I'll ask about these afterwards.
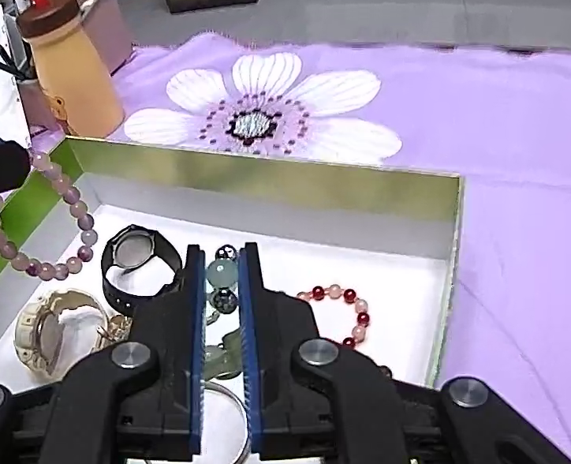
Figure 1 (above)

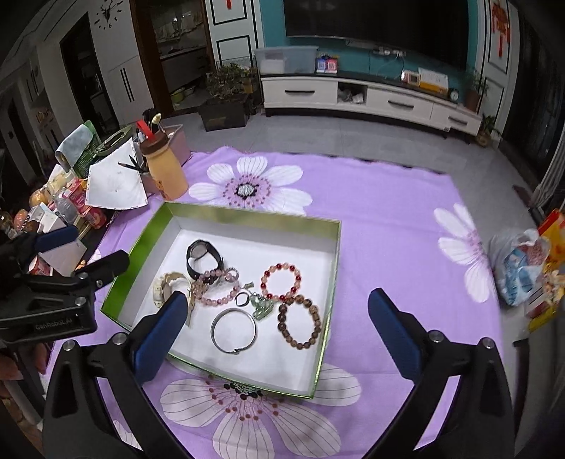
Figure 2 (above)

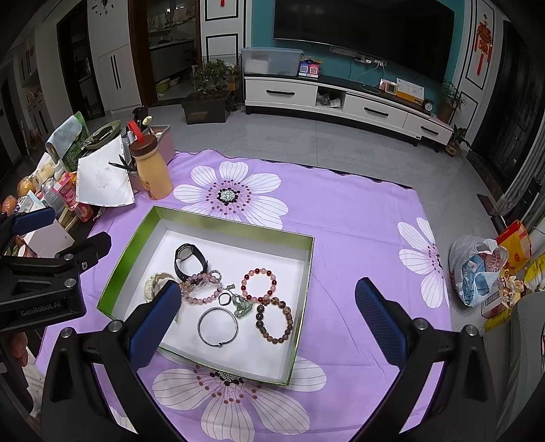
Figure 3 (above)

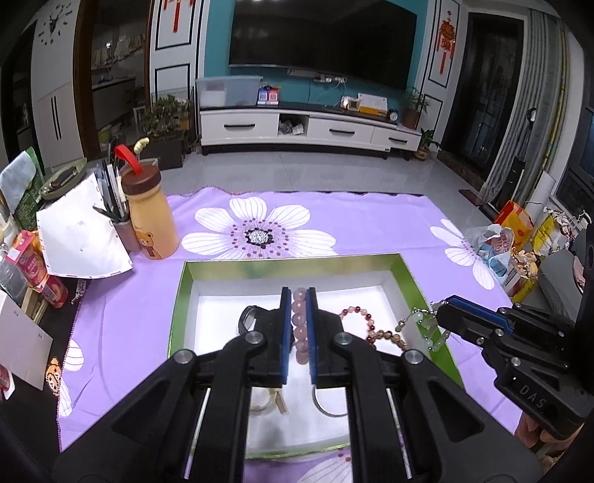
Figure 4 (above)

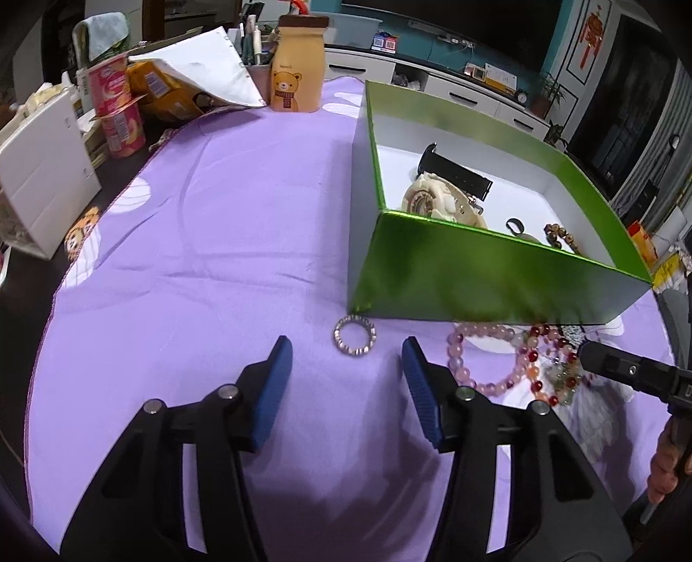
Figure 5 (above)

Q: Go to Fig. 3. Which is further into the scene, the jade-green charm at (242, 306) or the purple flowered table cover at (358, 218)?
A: purple flowered table cover
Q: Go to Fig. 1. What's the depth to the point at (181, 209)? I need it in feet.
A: 1.1
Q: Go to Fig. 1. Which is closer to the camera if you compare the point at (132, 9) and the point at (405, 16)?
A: point at (405, 16)
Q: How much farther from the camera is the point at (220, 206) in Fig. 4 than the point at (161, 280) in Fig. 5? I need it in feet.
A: 1.0
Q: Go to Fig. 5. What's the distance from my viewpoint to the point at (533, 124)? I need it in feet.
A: 5.0
